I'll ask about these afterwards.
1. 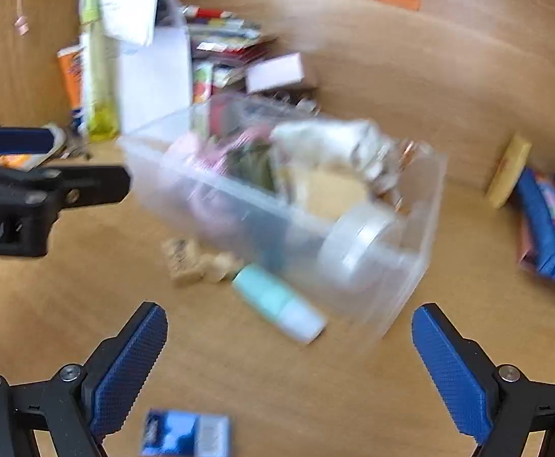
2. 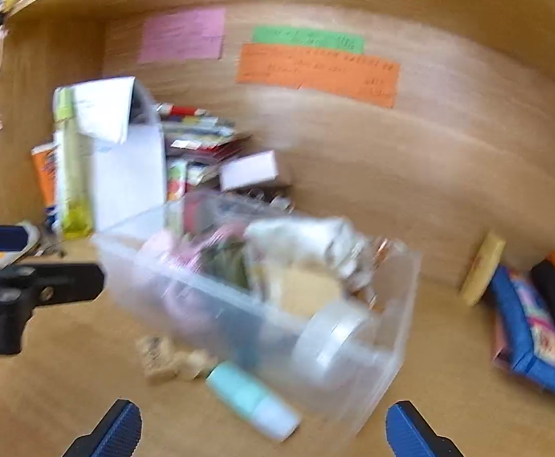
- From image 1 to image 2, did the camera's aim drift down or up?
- Up.
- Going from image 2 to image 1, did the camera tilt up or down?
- Down.
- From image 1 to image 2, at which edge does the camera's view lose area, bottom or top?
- Bottom.
